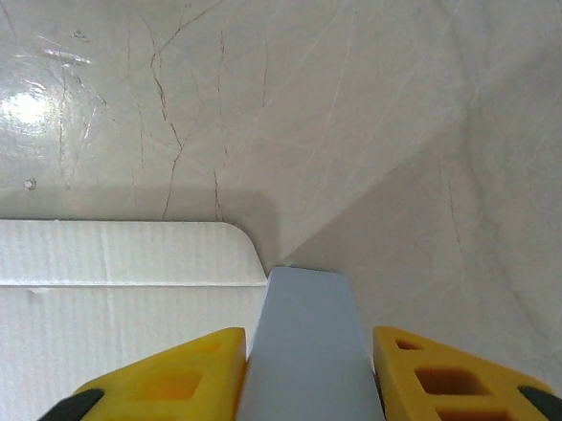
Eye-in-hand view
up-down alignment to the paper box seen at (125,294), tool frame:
Down by 2.9 cm.
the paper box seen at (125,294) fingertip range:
9.8 cm.
